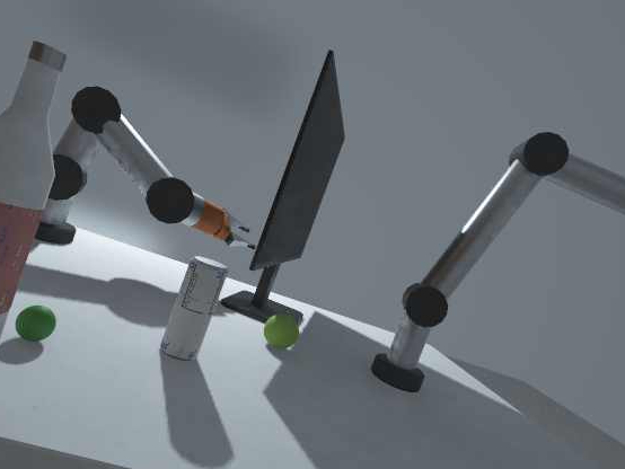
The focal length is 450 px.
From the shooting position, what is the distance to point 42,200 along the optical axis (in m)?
0.438

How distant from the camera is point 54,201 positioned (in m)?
0.954

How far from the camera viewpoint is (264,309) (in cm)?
102.9

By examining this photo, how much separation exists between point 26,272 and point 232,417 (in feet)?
1.477

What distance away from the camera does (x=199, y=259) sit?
594 millimetres

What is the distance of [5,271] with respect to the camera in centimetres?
42.3

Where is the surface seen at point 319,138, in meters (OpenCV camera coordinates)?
(0.014, -0.193, 0.914)

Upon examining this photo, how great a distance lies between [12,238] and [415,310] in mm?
650

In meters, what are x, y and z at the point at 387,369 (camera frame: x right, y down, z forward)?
(0.139, 0.250, 0.844)

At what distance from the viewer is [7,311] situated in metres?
0.446

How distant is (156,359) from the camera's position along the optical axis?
56.8cm

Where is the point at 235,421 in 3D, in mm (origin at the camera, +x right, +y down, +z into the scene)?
(-84, 203, 487)

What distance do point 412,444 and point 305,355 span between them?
271 mm

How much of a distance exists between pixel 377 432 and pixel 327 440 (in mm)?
106

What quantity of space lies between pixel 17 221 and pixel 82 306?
0.887 ft

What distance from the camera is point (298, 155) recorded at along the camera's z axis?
765 millimetres

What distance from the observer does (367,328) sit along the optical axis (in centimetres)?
132.6
